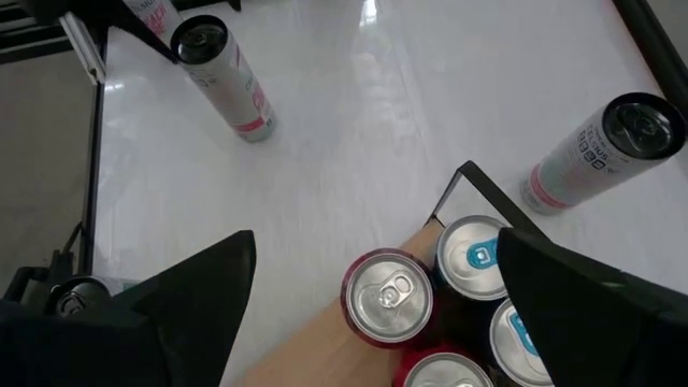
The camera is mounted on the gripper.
Report the distance the white canned beverage located at x=631, y=134 lies ahead of the fingertips along the gripper's heading. Use a full sentence.
The white canned beverage located at x=631, y=134 lies ahead of the gripper tips, along the gripper axis, by 15.2 cm.
How far must the end effector move forward until its tips are level with the blue-topped can located at x=467, y=268? Use a full sentence.
Along the tool axis, the blue-topped can located at x=467, y=268 sits beyond the tool tip by 8.6 cm.
Which horizontal and vertical shift centers the end effector on the blue-topped can located at x=467, y=268? Use a full sentence.
To aim the arm at the blue-topped can located at x=467, y=268, jog it 6.4 cm to the right and 6.1 cm down.
Which horizontal and vertical shift centers the end effector on the white canned beverage located at x=631, y=134? Use a full sentence.
The end effector points straight at the white canned beverage located at x=631, y=134 after shifting 19.6 cm to the right and 0.6 cm up.
